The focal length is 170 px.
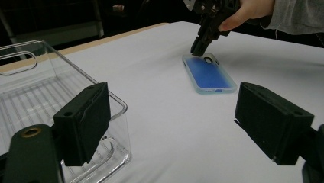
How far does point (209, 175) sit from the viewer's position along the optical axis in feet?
0.557

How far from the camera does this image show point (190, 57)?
1.305 feet

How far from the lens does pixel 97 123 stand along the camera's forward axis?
0.273 feet

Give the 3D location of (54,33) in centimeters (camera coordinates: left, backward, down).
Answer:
(95.3, -146.8, -51.6)

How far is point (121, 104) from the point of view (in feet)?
0.479

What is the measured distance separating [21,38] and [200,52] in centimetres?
155.3

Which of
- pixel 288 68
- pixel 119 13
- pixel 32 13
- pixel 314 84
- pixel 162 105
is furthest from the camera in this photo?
pixel 119 13

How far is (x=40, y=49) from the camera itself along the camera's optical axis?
28.2cm

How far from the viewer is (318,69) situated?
35.8 centimetres

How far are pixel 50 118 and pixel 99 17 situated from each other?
168.5 cm

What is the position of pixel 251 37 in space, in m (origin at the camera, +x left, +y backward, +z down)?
(-0.290, -0.532, -0.174)

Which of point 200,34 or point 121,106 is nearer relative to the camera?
point 121,106

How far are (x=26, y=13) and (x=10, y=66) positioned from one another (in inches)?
54.99

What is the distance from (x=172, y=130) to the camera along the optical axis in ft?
0.720

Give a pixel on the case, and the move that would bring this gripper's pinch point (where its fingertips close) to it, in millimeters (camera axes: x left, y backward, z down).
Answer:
[209,75], offset (-87, -219, -35)

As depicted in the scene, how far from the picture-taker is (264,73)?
0.345 meters

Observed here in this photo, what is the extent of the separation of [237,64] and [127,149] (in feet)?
1.025
